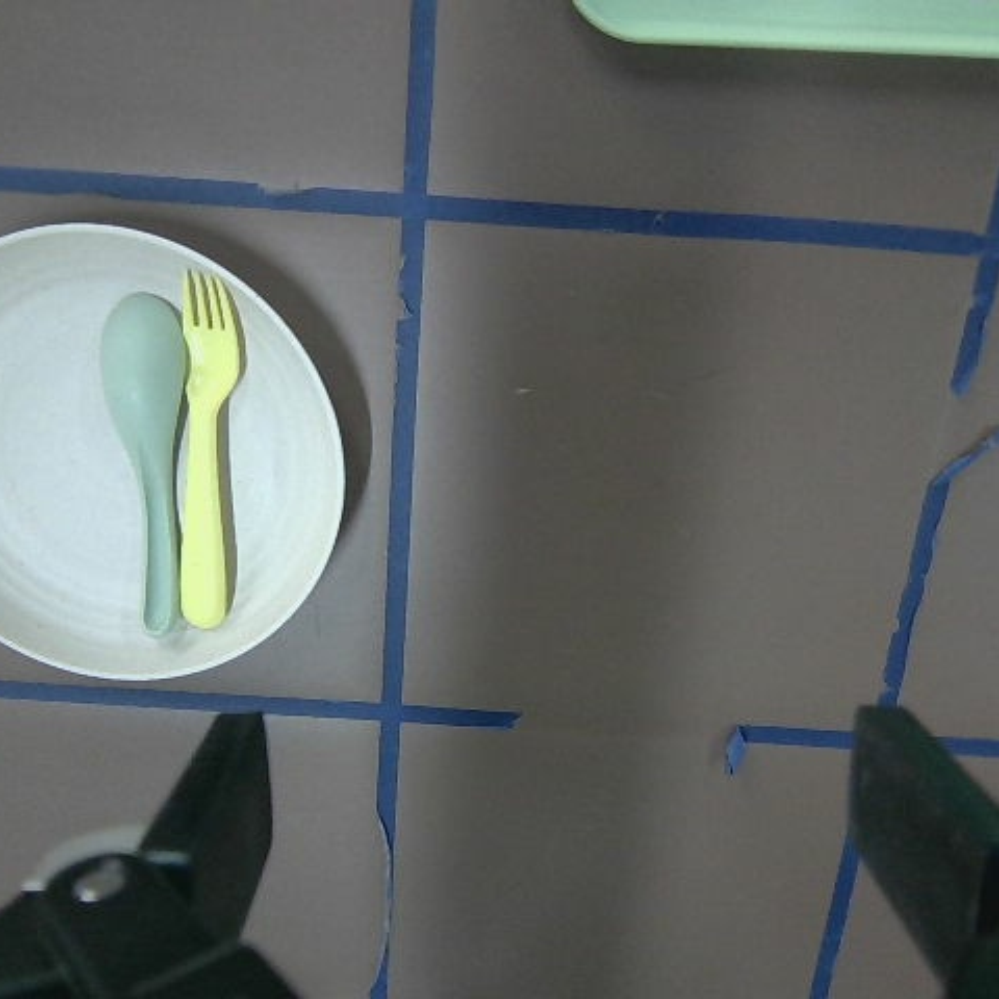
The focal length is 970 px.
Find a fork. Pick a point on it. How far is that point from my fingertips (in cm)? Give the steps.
Where the fingertips would meet: pixel (557, 732), depth ≈ 15.9 cm
Fork: pixel (209, 311), depth ≈ 40.1 cm
Ahead = object depth - fingertip depth = 40.1 - 15.9 = 24.2 cm
Right of the fingertips ≈ -12.6 cm
Down from the fingertips ≈ -11.5 cm
Straight-line distance = sqrt(ahead^2 + right^2 + down^2) = sqrt(24.2^2 + (-12.6)^2 + (-11.5)^2) = 29.6 cm
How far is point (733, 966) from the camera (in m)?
0.521
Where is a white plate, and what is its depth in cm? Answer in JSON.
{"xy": [5, 477], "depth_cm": 43.3}
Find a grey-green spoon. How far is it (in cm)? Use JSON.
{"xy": [144, 354], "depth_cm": 40.4}
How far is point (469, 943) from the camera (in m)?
0.519
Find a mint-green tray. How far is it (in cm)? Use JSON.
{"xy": [893, 32], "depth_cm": 37.1}
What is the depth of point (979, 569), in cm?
44.4
